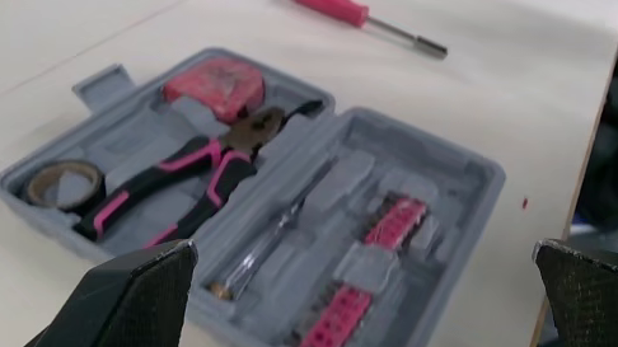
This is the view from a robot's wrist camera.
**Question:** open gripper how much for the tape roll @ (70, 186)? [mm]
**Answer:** Close to 41 mm.

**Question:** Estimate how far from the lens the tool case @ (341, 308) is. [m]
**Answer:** 0.242 m, roughly.

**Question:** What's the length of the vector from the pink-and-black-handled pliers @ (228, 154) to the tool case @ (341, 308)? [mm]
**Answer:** Estimated: 125 mm.

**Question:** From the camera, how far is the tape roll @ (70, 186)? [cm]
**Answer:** Its depth is about 28.0 cm.

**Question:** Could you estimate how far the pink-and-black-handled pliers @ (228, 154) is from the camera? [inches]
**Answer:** Estimated at 12.1 in.

